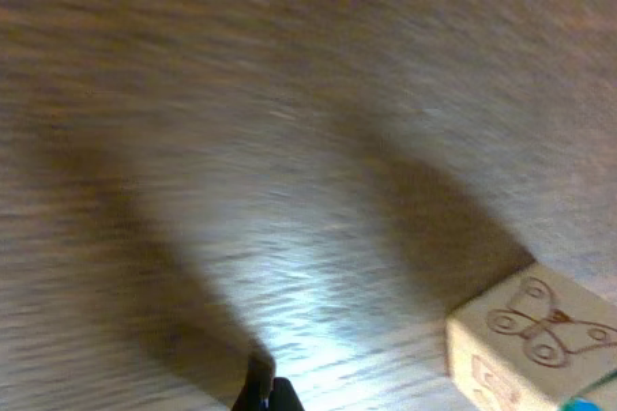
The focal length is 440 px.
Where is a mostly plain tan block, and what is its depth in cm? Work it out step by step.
Position in the image: (544, 339)
Edge pixels: (477, 404), (595, 296)
Apparent size = √((595 − 477)² + (404 − 296)²) = 160 px
Actual size ≈ 3.8 cm
Depth = focal length × actual size ÷ apparent size = 440 × 3.8 ÷ 160 = 10.4 cm
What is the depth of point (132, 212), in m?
0.065
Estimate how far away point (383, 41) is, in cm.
6.7
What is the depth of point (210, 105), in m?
0.062
